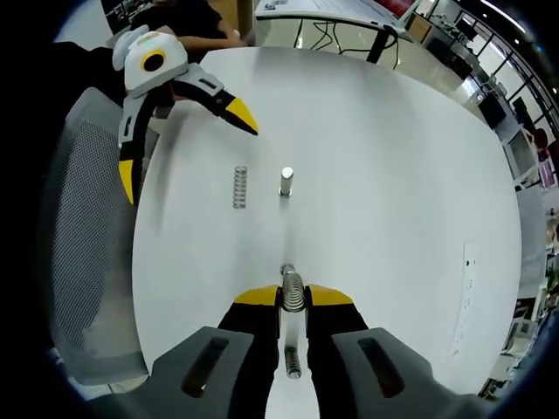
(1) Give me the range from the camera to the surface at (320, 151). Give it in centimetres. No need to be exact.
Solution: 25 cm
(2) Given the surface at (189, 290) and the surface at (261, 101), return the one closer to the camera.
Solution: the surface at (189, 290)
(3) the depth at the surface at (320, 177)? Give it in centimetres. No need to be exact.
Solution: 24 cm
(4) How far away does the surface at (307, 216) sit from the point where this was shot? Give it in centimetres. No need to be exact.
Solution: 22 cm
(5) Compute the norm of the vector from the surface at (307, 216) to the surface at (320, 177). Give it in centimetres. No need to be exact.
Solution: 5 cm
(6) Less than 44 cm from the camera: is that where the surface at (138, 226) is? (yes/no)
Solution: yes
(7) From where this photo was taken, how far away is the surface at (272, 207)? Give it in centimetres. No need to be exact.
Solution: 22 cm
